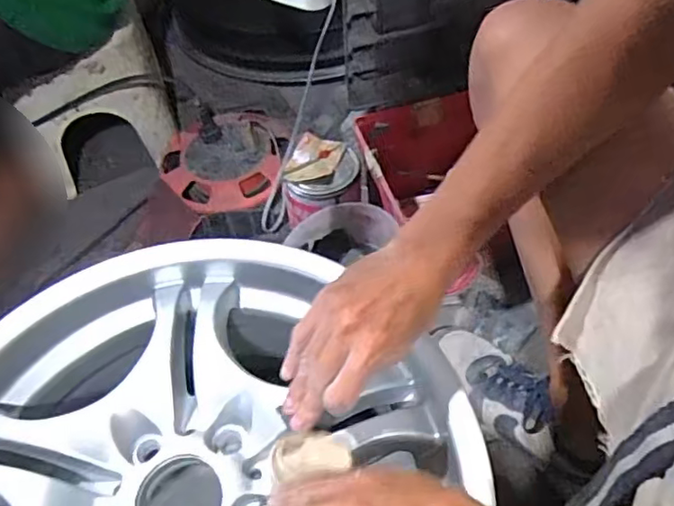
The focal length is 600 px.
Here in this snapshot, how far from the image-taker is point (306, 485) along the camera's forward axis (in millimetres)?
416

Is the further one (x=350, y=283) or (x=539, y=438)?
(x=539, y=438)

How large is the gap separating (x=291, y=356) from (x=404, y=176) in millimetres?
470

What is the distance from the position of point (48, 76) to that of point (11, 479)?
54.4cm

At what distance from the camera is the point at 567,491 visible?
608 millimetres

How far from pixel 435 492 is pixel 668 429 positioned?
0.466 feet

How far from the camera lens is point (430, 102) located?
0.807 m

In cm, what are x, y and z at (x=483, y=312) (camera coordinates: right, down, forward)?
(19.3, 7.9, 79.6)

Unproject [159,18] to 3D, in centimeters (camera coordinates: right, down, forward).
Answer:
(-31.5, -41.6, 106.1)

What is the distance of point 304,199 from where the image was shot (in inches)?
30.24

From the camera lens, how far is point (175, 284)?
1.928ft

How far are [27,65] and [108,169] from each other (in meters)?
0.243

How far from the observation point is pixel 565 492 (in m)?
0.608

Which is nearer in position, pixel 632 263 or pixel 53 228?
pixel 632 263

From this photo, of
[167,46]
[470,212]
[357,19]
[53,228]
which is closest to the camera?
[470,212]

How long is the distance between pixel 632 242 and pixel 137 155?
76.9 centimetres

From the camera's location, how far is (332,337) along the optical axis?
42.7 cm

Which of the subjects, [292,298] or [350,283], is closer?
[350,283]

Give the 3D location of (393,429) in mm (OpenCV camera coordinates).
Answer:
(44, 136, 467)

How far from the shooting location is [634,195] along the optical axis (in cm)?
45.6

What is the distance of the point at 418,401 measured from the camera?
1.671 feet

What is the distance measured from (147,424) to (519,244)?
1.205 ft

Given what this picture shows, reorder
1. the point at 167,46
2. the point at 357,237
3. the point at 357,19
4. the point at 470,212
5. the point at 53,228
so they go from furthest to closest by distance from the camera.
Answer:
the point at 167,46 > the point at 53,228 > the point at 357,237 > the point at 357,19 > the point at 470,212
